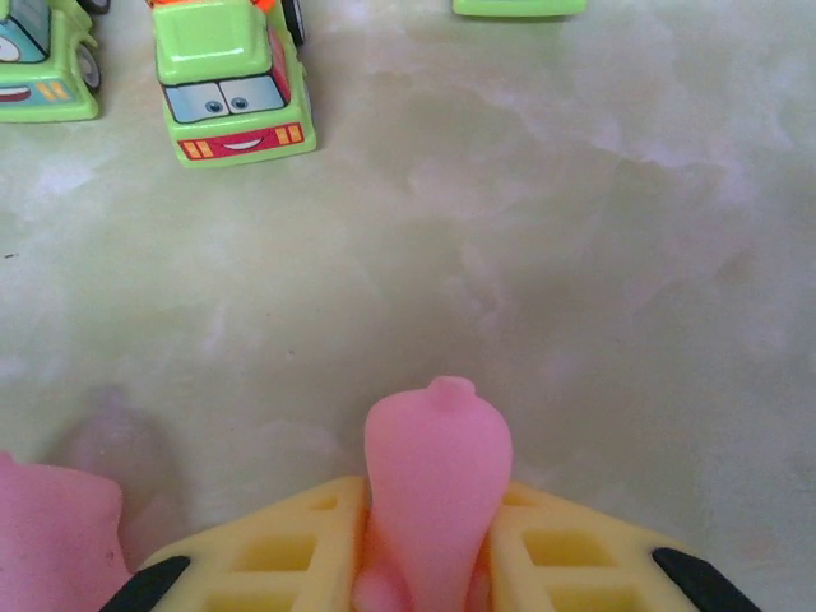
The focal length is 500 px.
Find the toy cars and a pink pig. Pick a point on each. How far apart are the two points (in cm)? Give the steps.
Toy cars: at (235, 83), depth ≈ 9.0 cm
Pink pig: at (437, 459), depth ≈ 7.5 cm
Difference across the image ≈ 7.4 cm
Depth difference = 9.0 − 7.5 = 1.5 cm
Straight-line distance = √(difference across the image² + depth difference²) = √(7.4² + 1.5²) = 7.6 cm
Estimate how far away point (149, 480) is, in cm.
10.1
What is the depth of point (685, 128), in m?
0.113
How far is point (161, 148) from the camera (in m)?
0.114
